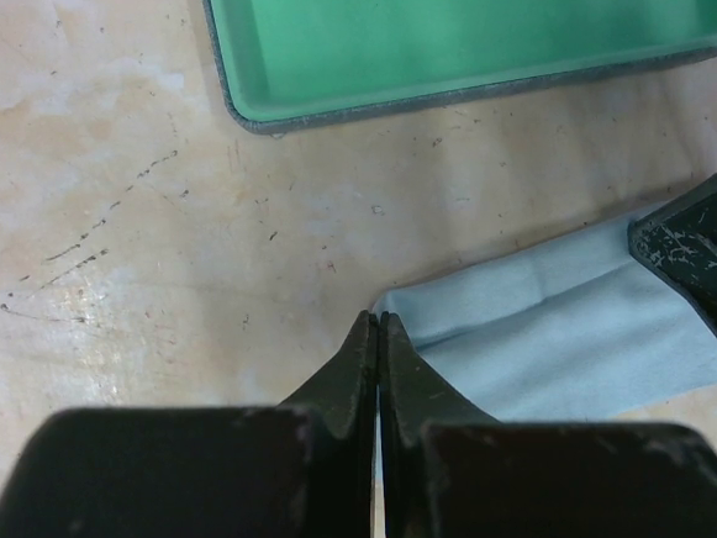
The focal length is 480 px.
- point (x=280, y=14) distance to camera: 14 cm
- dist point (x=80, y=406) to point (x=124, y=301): 3 cm
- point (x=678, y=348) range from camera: 16 cm
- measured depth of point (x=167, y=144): 14 cm
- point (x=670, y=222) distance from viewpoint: 13 cm
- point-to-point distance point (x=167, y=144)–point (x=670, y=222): 15 cm
